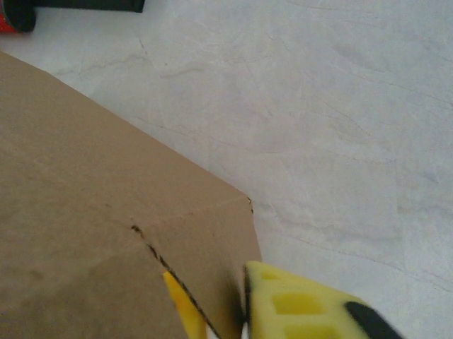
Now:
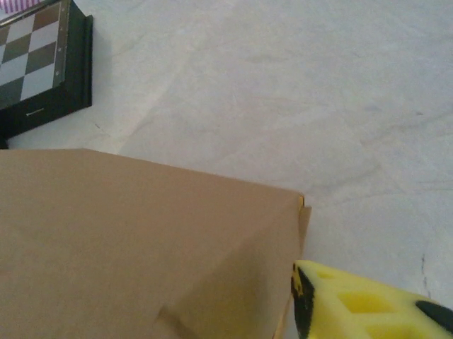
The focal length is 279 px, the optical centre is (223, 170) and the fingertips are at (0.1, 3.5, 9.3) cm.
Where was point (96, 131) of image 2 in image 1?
[139, 50]
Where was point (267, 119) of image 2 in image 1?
[322, 132]
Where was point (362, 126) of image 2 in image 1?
[408, 190]
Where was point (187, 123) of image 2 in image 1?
[239, 94]
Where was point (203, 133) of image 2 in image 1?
[251, 114]
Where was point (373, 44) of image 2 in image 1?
out of view
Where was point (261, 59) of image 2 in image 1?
[350, 54]
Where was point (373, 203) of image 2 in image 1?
[374, 268]
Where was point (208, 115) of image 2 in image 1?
[264, 95]
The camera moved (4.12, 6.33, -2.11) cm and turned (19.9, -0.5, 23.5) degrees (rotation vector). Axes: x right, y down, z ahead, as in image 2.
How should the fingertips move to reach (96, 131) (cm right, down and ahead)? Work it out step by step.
Same point in image 1: (139, 50)
Lens distortion: small
Without the rotation = (139, 50) rotated by (-19.9, 0.5, -23.5) degrees = (127, 190)
Shift in y = 190 - 131 = 59 px
Pixels from centre = 190 - 170 = 20 px
Depth = (focal length × move down - pixels from centre × move ahead) / shift = (279 × 6.33 - 20 × (-2.11)) / 59 = (1766.07 - (-42.2)) / 59 = 1808.27 / 59 = 30.6 cm
Right of the camera = (x - centre x) × depth / focal length = (96 - 223) × 30.6 / 279 = -13.9 cm
Down from the camera = (y - centre y) × depth / focal length = (131 - 170) × 30.6 / 279 = -4.3 cm
From the fingertips = (right, down, depth) - fingertips = (-13.9, -4.3, 30.6) - (0.1, 3.5, 9.3) = (-14.0, -7.8, 21.3) cm
If I closed now, would that point be between the fingertips? no
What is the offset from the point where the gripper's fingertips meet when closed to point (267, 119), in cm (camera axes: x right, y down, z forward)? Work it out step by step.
Same point in image 1: (322, 132)
Lens distortion: small
Without the rotation = (322, 132) rotated by (-19.9, 0.5, -23.5) degrees = (320, 190)
Shift in y = 190 - 119 = 71 px
Pixels from centre = 190 - 170 = 20 px
Depth = (focal length × move down - pixels from centre × move ahead) / shift = (279 × 6.33 - 20 × (-2.11)) / 71 = (1766.07 - (-42.2)) / 71 = 1808.27 / 71 = 25.5 cm
Right of the camera = (x - centre x) × depth / focal length = (267 - 223) × 25.5 / 279 = 4.0 cm
Down from the camera = (y - centre y) × depth / focal length = (119 - 170) × 25.5 / 279 = -4.7 cm
From the fingertips = (right, down, depth) - fingertips = (4.0, -4.7, 25.5) - (0.1, 3.5, 9.3) = (3.9, -8.2, 16.2) cm
If I closed now, would that point be between the fingertips? no
